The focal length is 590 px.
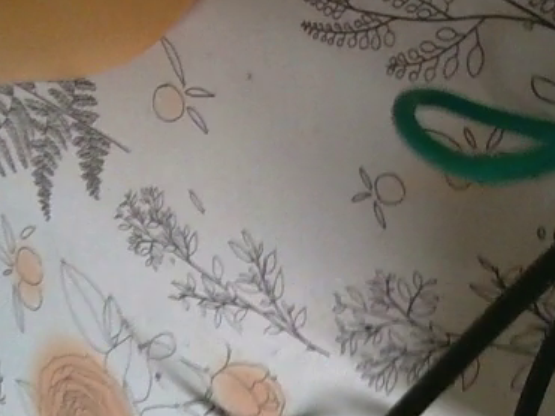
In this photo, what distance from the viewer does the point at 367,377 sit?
0.111 m

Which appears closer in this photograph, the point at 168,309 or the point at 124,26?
the point at 124,26

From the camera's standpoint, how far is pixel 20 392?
0.173m

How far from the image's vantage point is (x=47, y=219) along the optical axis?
0.153 meters

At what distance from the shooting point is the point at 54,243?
0.153 meters

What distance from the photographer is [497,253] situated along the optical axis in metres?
0.094

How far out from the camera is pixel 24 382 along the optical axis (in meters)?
0.171

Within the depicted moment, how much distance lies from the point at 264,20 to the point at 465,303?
6.3 centimetres

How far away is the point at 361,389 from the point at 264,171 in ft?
0.154

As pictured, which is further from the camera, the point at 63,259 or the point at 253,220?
the point at 63,259

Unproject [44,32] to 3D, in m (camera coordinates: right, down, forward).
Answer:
(-0.034, -0.026, 0.090)

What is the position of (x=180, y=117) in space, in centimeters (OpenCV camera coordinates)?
(-2.0, -1.9, 12.5)

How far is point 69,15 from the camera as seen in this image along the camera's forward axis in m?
0.090

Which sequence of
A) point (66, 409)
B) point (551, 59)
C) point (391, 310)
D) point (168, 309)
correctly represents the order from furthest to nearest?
point (66, 409)
point (168, 309)
point (391, 310)
point (551, 59)

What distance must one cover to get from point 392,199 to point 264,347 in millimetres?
44

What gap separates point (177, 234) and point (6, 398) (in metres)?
0.091

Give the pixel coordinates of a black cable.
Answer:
(524,286)

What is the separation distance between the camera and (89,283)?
14.9 centimetres
